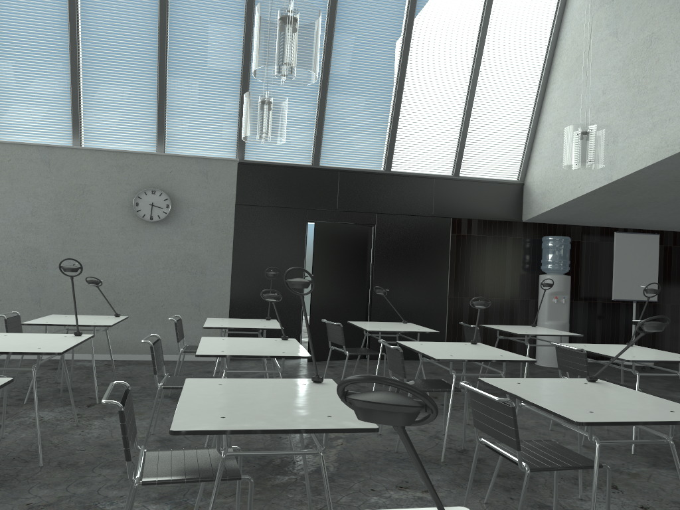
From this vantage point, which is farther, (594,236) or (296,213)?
(594,236)

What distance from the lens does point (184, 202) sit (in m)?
7.26

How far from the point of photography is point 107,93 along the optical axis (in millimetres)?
7101

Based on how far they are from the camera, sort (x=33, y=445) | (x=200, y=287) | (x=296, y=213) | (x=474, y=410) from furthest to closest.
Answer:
1. (x=296, y=213)
2. (x=200, y=287)
3. (x=33, y=445)
4. (x=474, y=410)

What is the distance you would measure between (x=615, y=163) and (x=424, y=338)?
10.7ft

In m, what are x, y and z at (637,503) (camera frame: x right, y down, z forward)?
(1.61, 1.35, 3.20)

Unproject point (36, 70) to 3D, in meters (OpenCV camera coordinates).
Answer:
(-3.58, -2.17, 6.93)

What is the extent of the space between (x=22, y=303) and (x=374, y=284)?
14.1 feet

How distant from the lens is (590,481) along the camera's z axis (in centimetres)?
352

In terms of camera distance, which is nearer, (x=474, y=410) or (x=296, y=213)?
(x=474, y=410)

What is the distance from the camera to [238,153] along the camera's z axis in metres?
7.58

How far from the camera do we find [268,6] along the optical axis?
3.15 metres

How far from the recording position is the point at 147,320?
714 centimetres

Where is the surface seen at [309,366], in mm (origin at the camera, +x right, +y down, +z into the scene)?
(-378, 1362, 7211)

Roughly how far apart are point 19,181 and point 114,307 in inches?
71.8

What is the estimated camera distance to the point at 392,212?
798 centimetres

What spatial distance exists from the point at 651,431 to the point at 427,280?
5.54 meters

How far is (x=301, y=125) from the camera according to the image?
25.1ft

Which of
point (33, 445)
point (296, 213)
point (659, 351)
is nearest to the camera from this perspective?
point (33, 445)

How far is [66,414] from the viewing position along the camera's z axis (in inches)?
178

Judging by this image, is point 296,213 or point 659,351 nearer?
point 659,351

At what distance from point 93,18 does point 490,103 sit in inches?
200

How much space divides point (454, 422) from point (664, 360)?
161 centimetres
